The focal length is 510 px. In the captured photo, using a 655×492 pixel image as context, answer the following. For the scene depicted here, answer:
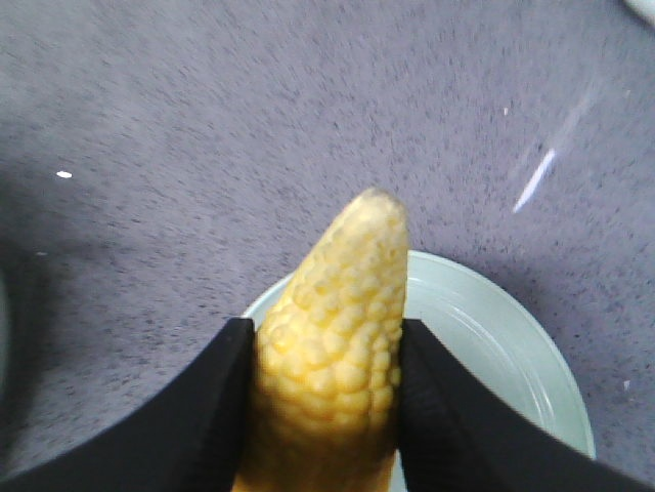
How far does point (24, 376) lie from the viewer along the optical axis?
299 millimetres

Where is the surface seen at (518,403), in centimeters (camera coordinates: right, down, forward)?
(9.9, 8.8, 26.4)

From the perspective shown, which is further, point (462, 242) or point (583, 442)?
point (462, 242)

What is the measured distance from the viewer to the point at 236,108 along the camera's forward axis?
1.222 ft

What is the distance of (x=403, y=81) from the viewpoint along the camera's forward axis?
0.378 m

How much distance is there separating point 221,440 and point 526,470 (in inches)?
1.83

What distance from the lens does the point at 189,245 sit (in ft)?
1.080

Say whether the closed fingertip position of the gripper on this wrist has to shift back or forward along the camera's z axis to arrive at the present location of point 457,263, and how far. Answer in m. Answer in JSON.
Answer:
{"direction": "forward", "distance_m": 0.166}

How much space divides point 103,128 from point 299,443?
1.069 ft

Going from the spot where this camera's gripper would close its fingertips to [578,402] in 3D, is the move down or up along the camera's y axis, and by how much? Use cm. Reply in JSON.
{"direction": "down", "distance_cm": 5.4}

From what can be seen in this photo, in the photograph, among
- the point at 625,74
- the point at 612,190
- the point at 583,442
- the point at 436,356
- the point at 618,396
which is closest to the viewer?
the point at 436,356

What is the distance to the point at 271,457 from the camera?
10.8cm

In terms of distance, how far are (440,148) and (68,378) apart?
10.87 inches

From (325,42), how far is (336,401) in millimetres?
343

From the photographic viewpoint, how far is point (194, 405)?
0.079 meters

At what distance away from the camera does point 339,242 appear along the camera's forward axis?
11.1 cm

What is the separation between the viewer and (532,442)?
0.071 m

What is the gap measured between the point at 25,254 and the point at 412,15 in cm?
33.0

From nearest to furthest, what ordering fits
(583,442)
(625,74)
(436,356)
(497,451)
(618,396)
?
(497,451) → (436,356) → (583,442) → (618,396) → (625,74)

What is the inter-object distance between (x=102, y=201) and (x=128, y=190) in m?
0.018

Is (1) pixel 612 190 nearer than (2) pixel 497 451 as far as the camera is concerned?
No

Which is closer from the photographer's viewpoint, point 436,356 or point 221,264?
point 436,356

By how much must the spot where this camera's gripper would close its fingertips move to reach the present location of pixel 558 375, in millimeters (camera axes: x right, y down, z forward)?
(118, 43, 141)

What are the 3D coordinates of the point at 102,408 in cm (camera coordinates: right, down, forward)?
(-12.7, 10.0, 29.1)

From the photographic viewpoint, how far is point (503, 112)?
14.37 inches

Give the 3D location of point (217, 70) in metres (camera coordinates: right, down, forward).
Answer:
(-0.083, -0.123, 0.387)

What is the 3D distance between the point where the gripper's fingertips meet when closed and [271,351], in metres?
0.017
